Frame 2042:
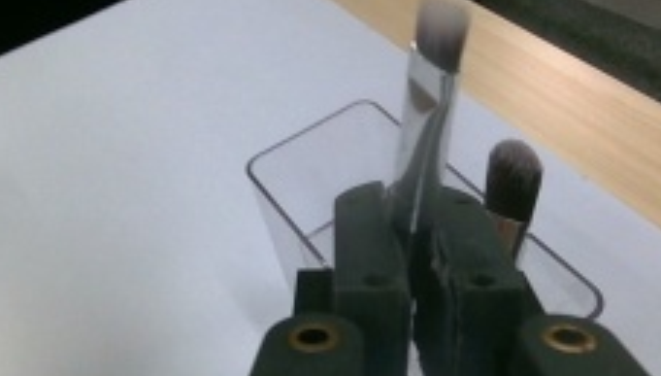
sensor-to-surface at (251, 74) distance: 17.9 inches
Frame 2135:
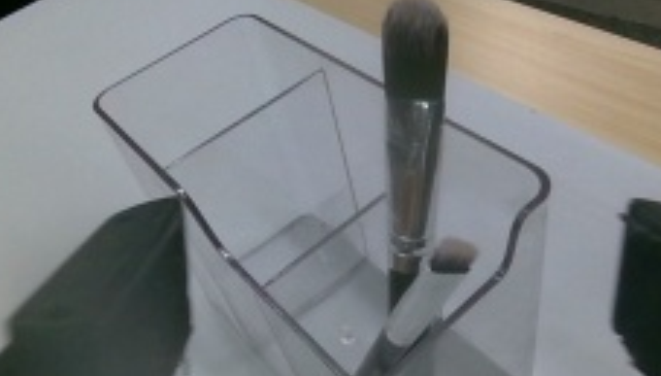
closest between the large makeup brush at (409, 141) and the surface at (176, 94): the large makeup brush at (409, 141)
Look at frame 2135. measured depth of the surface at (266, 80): 8.8 inches
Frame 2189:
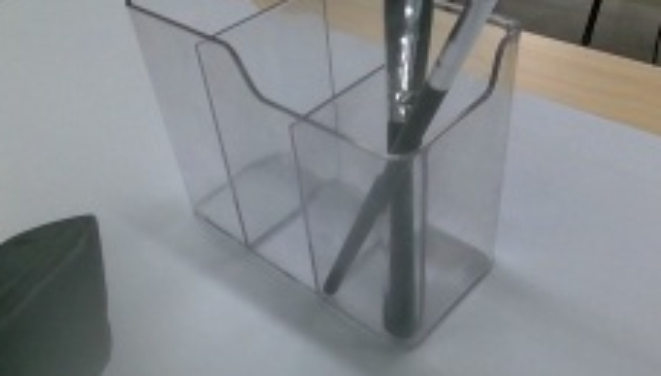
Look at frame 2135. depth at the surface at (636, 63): 13.6 inches
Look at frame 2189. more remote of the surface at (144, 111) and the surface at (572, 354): the surface at (144, 111)
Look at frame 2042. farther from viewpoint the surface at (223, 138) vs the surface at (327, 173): the surface at (223, 138)
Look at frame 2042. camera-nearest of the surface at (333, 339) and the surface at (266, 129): the surface at (333, 339)
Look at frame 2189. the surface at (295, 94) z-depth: 9.9 inches
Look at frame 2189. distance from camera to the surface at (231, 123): 8.5 inches
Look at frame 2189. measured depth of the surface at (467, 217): 8.1 inches
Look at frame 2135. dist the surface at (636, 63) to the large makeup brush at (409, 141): 9.7 inches
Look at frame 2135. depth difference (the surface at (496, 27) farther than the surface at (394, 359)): 10.3 inches
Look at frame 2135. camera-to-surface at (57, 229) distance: 12.3 inches
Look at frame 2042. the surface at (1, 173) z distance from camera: 16.6 inches
